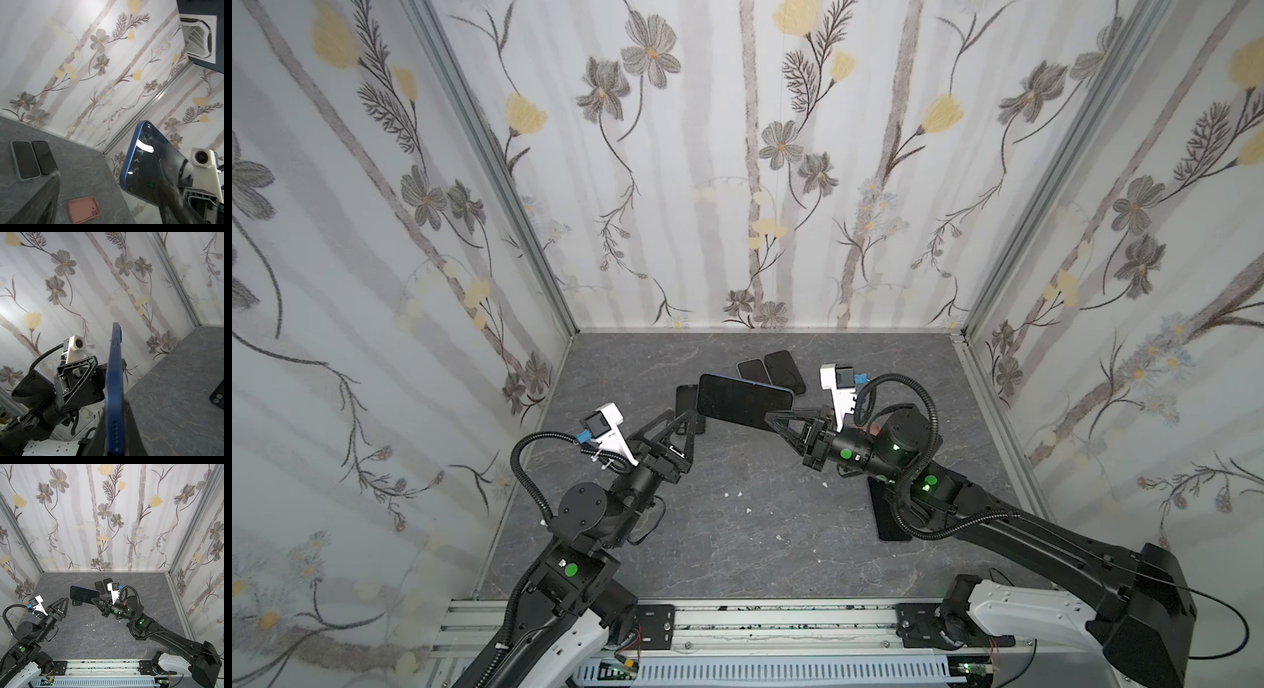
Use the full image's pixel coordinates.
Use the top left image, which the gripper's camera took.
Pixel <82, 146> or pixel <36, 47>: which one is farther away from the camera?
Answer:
Pixel <82, 146>
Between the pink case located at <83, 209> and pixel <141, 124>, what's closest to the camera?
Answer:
Pixel <141, 124>
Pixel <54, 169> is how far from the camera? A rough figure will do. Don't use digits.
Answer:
Five hundred four millimetres
